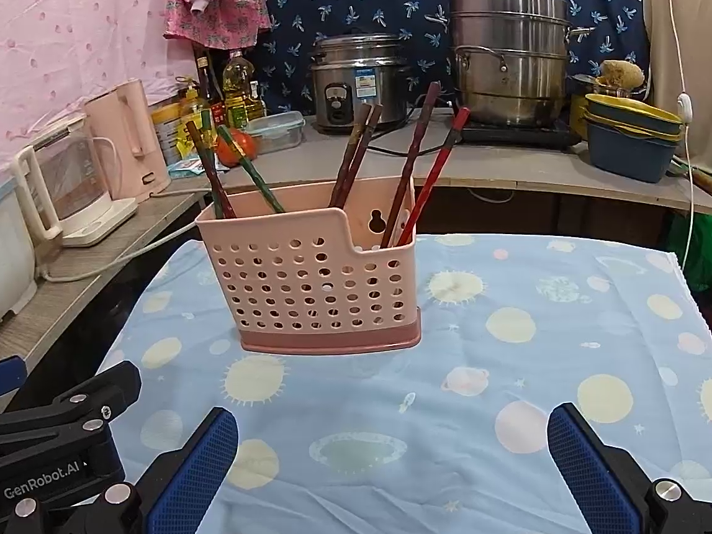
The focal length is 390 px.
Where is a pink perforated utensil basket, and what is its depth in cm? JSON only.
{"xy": [299, 289], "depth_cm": 32.2}
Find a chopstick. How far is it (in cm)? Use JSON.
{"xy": [392, 221], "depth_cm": 33.0}
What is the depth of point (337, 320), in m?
0.342
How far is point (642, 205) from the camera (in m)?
0.689
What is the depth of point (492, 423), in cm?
28.4
